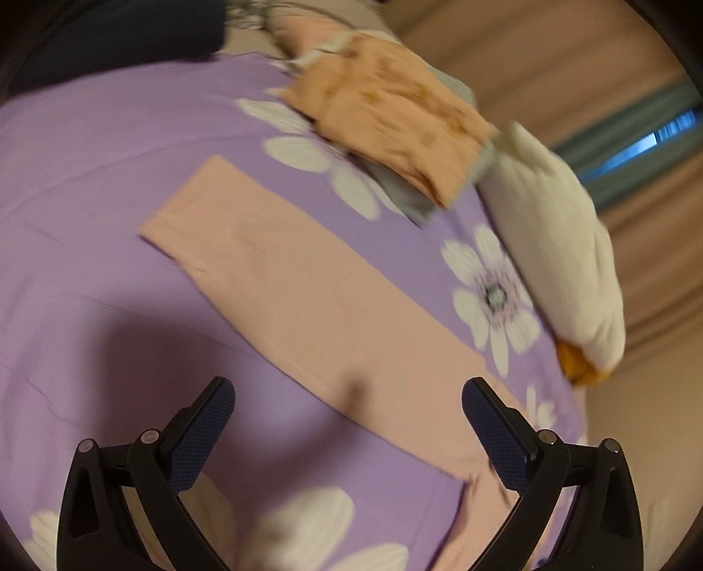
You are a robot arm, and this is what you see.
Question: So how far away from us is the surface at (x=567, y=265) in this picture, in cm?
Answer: about 33.6 centimetres

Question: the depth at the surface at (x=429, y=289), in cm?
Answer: about 27.1 centimetres

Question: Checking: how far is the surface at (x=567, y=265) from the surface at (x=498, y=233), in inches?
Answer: about 5.4 inches

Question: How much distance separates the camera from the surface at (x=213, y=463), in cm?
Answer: about 9.4 centimetres

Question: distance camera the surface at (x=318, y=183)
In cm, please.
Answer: about 22.3 centimetres

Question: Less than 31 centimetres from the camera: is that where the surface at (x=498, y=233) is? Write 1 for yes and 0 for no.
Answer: 0

